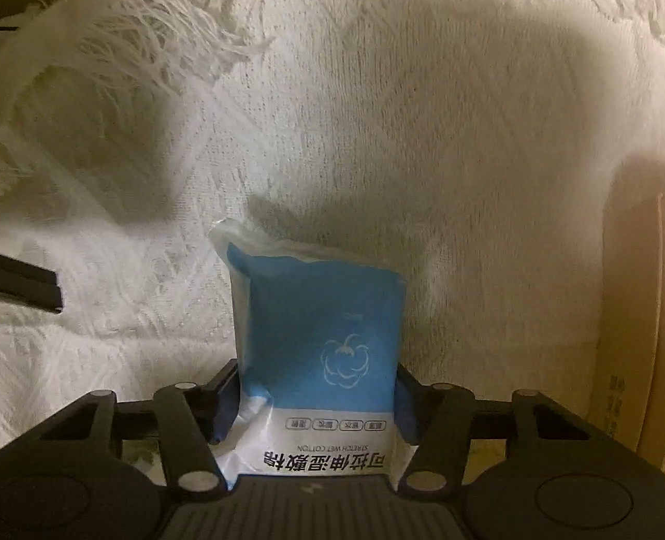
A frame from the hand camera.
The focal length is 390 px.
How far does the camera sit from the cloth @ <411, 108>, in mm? Looks like 130 millimeters.
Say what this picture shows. A black gripper holds a blue and white packet over a pale, textured cloth, with part of a cardboard-coloured object at the right edge.
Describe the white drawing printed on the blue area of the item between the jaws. It is a simple white line drawing of a puffy, rounded shape that looks like a cotton boll.
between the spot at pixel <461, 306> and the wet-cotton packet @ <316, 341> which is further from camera The spot at pixel <461, 306>, I'd say.
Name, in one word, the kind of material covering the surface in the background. Fabric
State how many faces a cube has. A cube has six faces.
